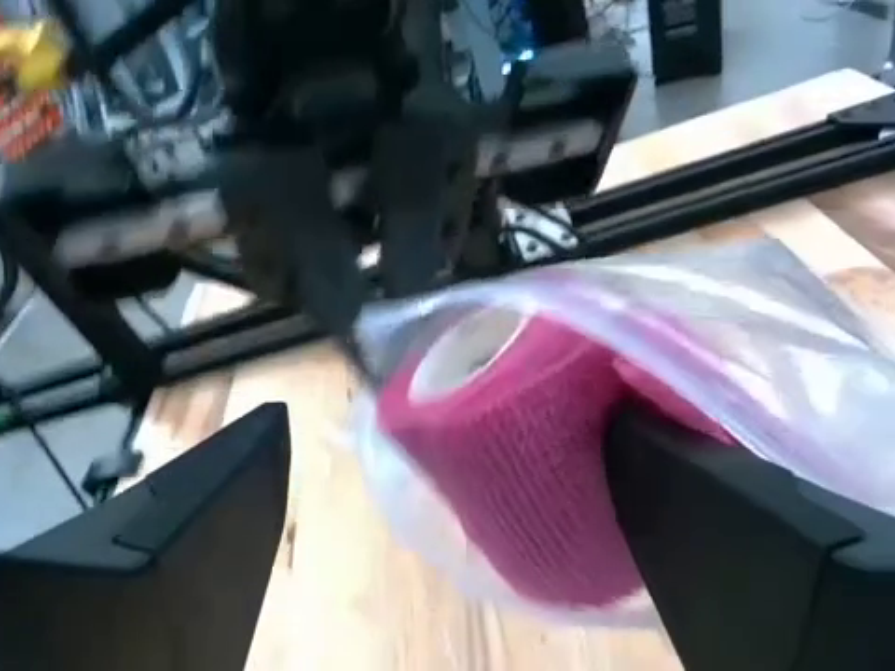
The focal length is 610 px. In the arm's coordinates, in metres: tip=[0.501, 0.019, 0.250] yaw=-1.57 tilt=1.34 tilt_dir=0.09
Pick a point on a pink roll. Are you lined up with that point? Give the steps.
Pink roll: at (496, 407)
Where the gripper would land if it went straight down: (454, 453)
Gap right in the picture ~ 0.011 m
Gap up in the picture ~ -0.002 m
Picture right, in the arm's axes = (cos(yaw), sin(yaw)) = (cos(-1.57), sin(-1.57)) = (0.001, -1.000)
Picture up, in the arm's axes = (-sin(yaw), cos(yaw)) = (1.000, 0.001)
Move = gap right * picture right + gap up * picture up = 0.011 * (0.001, -1.000) + (-0.002) * (1.000, 0.001) = (-0.002, -0.011) m
Target = tip + move = (0.501, 0.019) + (-0.002, -0.011) = (0.499, 0.008) m
Length of the move = sqrt((-0.002)**2 + (-0.011)**2) = 0.011 m
Lined up (within 0.02 m)? 0.011 < 0.02, so yes
